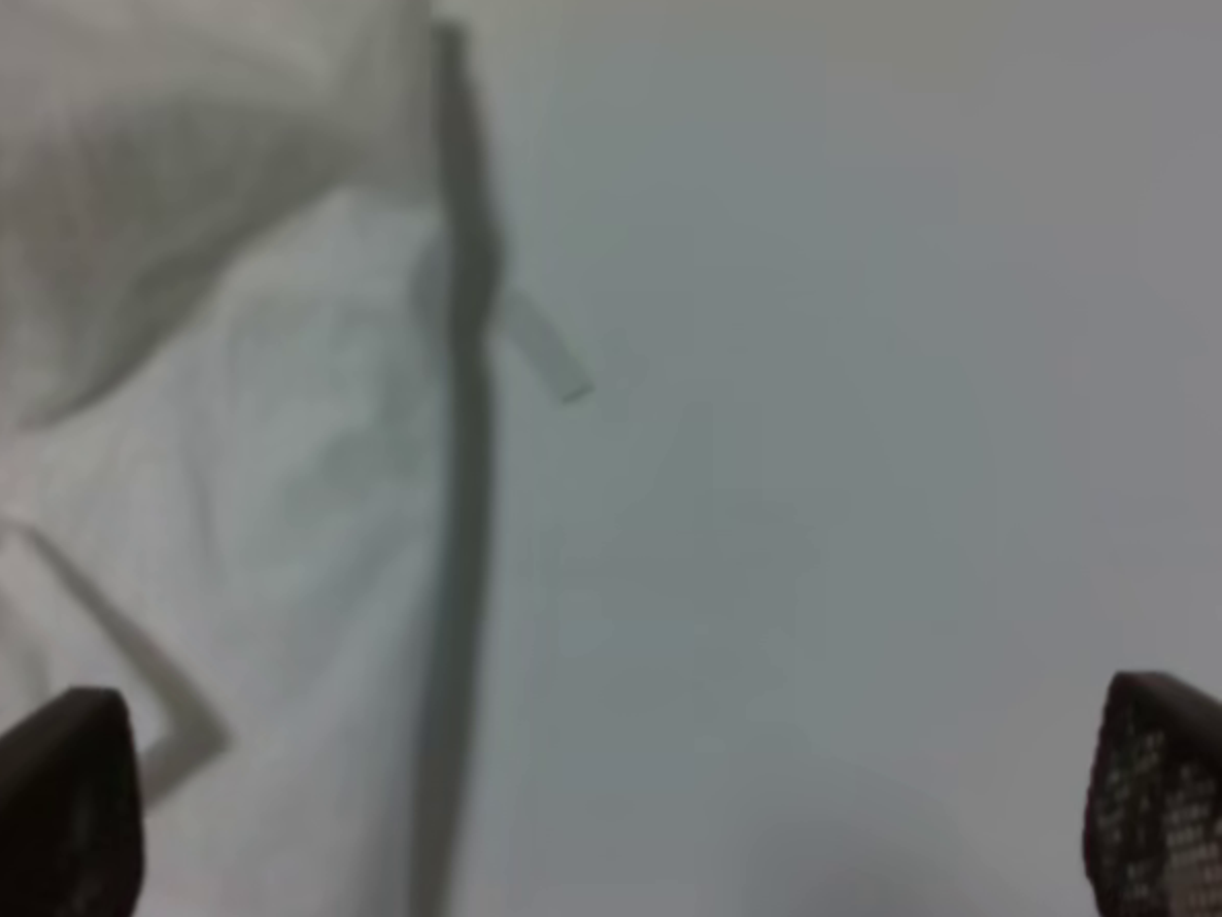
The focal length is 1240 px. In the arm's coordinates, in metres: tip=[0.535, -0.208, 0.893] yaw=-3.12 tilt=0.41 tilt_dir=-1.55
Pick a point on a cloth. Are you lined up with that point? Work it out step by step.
Cloth: pixel (130, 376)
Spot straight below the gripper: (576, 616)
Offset right in the picture ≈ -0.097 m
Offset up in the picture ≈ 0.052 m
Picture right, in the arm's axes = (cos(yaw), sin(yaw)) = (cos(-3.12), sin(-3.12)) = (-1.000, -0.022)
Picture up, in the arm's axes = (-sin(yaw), cos(yaw)) = (0.022, -1.000)
Move = offset right × picture right + offset up × picture up = -0.097 × (-1.000, -0.022) + 0.052 × (0.022, -1.000) = (0.098, -0.050) m
Target = tip + move = (0.535, -0.208) + (0.098, -0.050) = (0.633, -0.258) m
Length of the move = √(0.098² + (-0.050)²) = 0.110 m
Lined up (within 0.02 m)? 0.110 ≥ 0.02, so no
